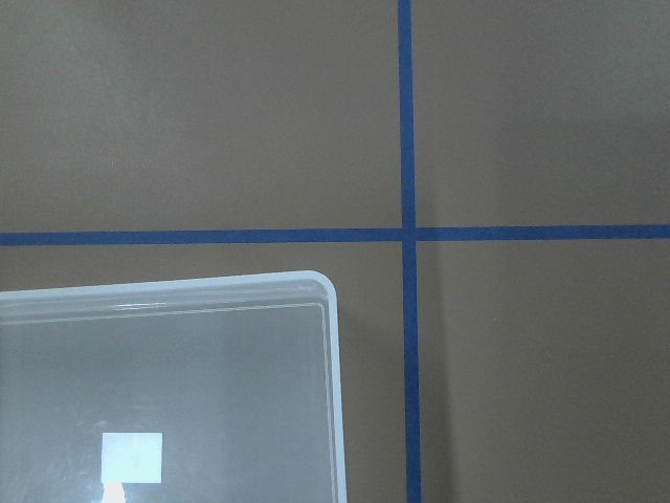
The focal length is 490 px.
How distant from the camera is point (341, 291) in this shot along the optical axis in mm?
354

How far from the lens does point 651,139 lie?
0.350 metres

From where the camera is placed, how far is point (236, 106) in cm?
37.3

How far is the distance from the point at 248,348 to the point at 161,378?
2.66 inches

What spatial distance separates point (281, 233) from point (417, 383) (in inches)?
5.74

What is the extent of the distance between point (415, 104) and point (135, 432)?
1.037 ft

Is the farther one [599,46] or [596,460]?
[599,46]

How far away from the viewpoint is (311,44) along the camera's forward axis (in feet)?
1.229

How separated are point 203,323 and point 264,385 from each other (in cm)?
6.3

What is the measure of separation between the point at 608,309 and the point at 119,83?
0.402m

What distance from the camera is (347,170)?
1.191 ft

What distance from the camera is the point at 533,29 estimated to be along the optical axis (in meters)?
0.364

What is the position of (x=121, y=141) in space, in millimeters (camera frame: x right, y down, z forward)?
(-165, -87, 376)

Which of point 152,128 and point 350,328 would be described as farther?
point 152,128

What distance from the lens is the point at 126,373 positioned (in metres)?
0.357

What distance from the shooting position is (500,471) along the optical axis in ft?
1.098

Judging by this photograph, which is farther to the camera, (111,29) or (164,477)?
(111,29)

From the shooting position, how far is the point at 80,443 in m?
0.354

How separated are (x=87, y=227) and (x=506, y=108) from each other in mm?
327

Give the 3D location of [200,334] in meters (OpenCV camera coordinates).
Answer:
(-0.099, 0.059, 0.356)

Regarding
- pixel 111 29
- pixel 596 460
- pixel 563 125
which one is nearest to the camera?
pixel 596 460

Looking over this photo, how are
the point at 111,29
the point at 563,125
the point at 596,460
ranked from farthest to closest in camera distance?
the point at 111,29, the point at 563,125, the point at 596,460

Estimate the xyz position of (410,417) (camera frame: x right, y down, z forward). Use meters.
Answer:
(0.053, 0.115, 0.342)
